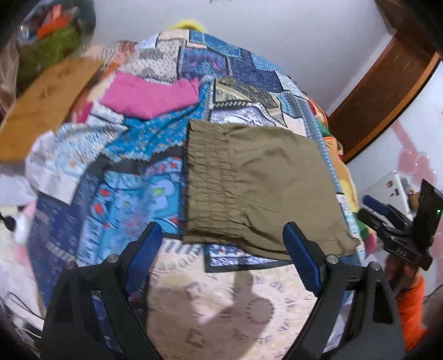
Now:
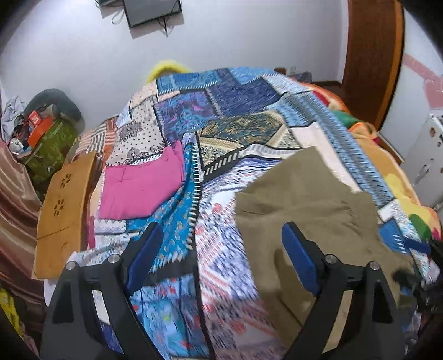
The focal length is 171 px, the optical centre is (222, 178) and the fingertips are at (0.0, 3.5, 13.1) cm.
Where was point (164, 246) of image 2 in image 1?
[166, 138]
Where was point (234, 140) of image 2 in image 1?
[246, 94]
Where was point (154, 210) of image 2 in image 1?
[158, 115]
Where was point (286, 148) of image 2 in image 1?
[277, 120]
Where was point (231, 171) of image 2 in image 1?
[241, 109]
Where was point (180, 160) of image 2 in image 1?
[195, 90]
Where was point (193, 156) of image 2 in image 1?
[207, 92]
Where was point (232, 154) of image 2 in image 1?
[242, 102]
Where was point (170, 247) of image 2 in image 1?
[176, 137]
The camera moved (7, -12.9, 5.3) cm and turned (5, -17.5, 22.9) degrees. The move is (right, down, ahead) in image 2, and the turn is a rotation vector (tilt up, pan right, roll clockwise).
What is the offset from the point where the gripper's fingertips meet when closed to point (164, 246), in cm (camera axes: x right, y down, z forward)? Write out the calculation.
Match in image 1: (166, 138)
Lens distortion: too large to triangulate
Depth ~ 25.1 cm
Right of the camera ~ -9.4 cm
Down from the camera ~ 11.0 cm
Offset = (right, down, depth) - fingertips = (-9.4, 11.0, 25.1) - (0.0, 3.5, 13.1) = (-9.4, 7.5, 12.0) cm
Is that point where the fingertips would close? no
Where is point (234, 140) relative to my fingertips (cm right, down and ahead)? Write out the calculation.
Match in image 1: (246, 94)
Lens distortion: too large to triangulate
Depth ~ 32.2 cm
Right of the camera ~ 2.3 cm
Down from the camera ~ -7.4 cm
Offset = (right, down, depth) - fingertips = (2.3, -7.4, 32.2) - (0.0, 3.5, 13.1) = (2.3, -10.9, 19.1) cm
Is that point where the fingertips would close? no
